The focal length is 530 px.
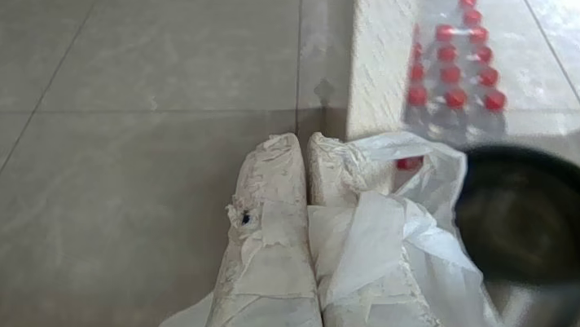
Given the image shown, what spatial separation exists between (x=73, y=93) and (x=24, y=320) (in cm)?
59.9

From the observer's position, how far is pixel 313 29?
1.40 metres

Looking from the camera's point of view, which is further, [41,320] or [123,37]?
[123,37]

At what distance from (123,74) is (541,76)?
3.240 ft

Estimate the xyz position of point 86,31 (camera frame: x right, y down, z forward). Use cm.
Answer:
(-56.1, -36.3, 143.2)

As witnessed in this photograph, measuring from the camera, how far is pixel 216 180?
3.362 ft

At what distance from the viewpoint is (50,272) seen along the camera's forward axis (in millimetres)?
880

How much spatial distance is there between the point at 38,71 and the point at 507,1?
1.26 meters

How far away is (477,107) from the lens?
0.88 m

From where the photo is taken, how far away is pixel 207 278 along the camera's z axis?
867 mm

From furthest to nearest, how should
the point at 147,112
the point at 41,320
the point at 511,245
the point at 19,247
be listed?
the point at 147,112 → the point at 19,247 → the point at 41,320 → the point at 511,245

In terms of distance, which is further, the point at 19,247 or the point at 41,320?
the point at 19,247

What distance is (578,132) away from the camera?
112.2 cm

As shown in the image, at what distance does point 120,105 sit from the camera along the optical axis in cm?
119.9

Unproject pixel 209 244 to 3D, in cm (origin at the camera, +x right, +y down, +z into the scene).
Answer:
(-14.3, 14.2, 91.8)

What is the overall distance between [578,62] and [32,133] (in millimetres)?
1269

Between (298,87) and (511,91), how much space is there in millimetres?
476

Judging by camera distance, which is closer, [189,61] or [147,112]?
[147,112]

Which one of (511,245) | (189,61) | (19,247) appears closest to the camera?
(511,245)

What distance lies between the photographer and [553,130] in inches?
44.38

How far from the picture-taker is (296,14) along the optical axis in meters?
1.46

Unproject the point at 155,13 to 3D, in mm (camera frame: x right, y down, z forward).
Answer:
(-381, -422, 1485)

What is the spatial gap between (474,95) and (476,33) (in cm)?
16.7
